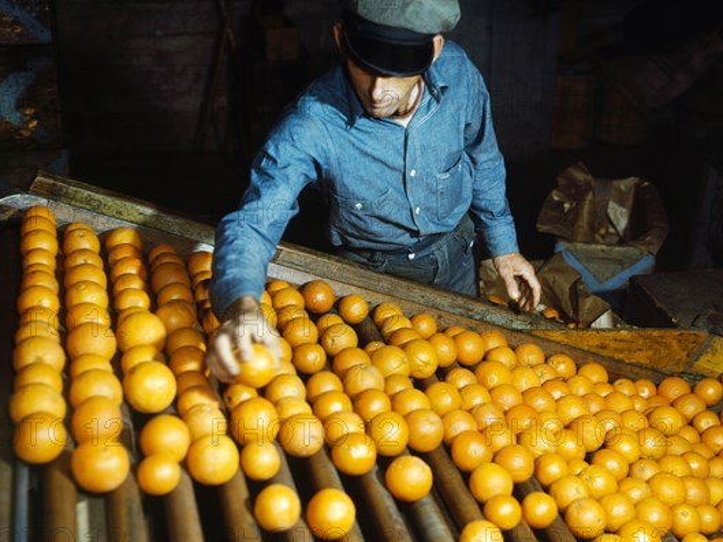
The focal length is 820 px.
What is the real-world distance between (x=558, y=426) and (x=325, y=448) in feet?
2.63

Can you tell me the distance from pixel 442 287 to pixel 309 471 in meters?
1.47

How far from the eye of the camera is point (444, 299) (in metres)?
3.19

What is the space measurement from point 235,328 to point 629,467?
4.46 feet

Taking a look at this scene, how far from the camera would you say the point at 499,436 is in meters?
2.50

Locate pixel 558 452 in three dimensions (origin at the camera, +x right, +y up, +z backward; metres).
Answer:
(0.61, -0.56, -2.56)

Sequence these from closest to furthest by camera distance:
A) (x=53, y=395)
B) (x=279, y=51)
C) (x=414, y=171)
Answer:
(x=53, y=395) < (x=414, y=171) < (x=279, y=51)

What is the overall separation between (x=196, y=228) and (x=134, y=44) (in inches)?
191

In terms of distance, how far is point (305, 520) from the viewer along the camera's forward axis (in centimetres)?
209

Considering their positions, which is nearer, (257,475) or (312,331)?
(257,475)

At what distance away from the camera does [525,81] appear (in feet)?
26.4

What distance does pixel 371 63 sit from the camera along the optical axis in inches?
106

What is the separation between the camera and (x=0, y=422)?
2105 millimetres

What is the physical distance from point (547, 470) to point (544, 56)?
247 inches

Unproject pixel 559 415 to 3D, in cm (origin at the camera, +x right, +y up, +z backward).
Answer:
(66, -49, -277)

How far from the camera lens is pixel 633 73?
790cm

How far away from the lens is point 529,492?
7.79 feet

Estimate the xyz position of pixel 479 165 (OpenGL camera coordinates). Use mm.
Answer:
(522, 467, -3670)

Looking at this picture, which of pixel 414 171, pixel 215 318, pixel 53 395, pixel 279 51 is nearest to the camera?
pixel 53 395

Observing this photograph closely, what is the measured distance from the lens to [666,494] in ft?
8.32

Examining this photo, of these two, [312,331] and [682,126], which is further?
[682,126]

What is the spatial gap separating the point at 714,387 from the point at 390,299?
1280mm
